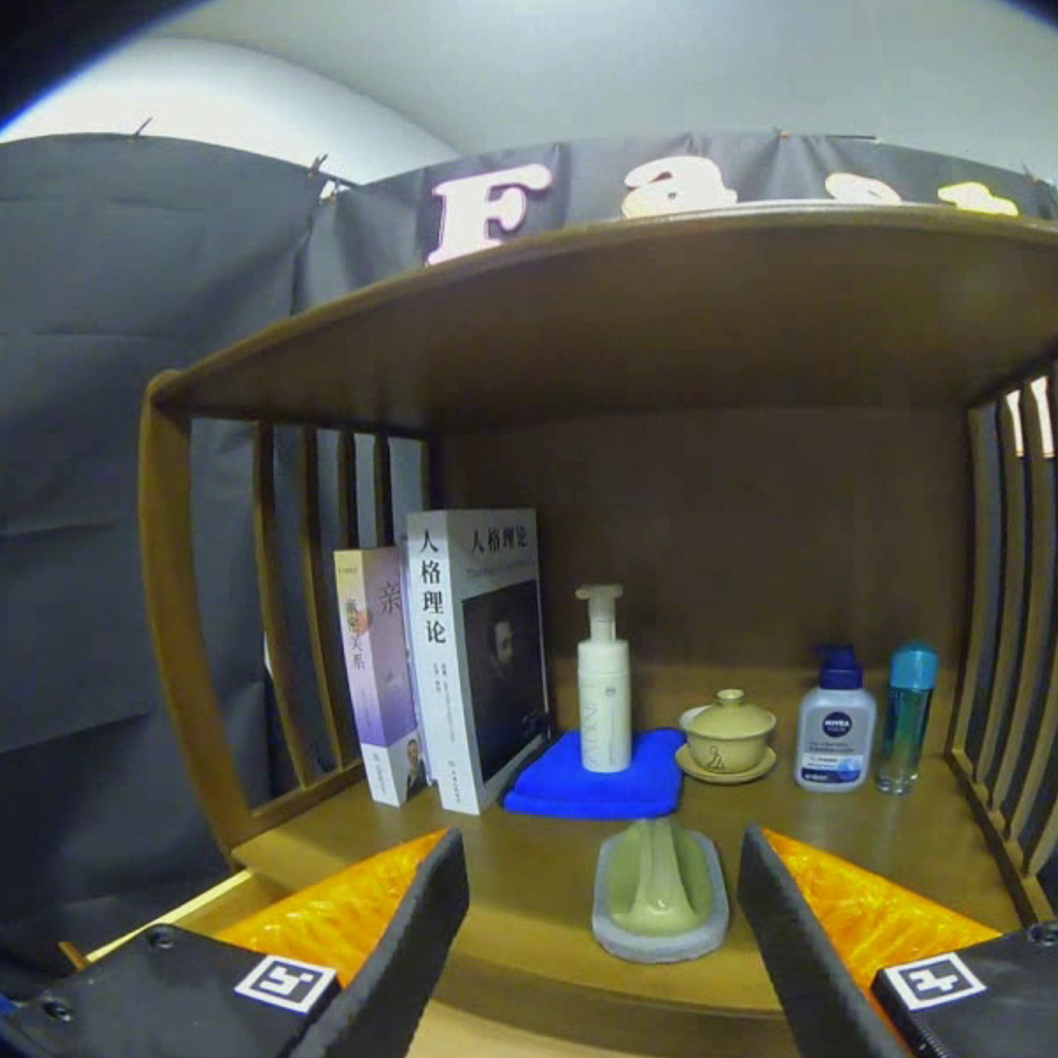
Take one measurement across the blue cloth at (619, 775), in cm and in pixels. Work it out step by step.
Real size ≈ 13.3 cm
Opposite edges: (518, 779), (680, 773)
Size in the image = sqrt((680 - 518)^2 + (779 - 773)^2) = 162 px
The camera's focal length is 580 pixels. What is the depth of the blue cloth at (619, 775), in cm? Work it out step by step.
Distance = focal length * real size / size in the image = 580 * 13.3 / 162 = 47.6 cm
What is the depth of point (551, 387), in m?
0.407
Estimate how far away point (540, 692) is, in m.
0.550
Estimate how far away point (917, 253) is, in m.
0.161
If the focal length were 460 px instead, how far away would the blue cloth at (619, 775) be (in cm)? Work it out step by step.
Distance = focal length * real size / size in the image = 460 * 13.3 / 162 = 37.8 cm
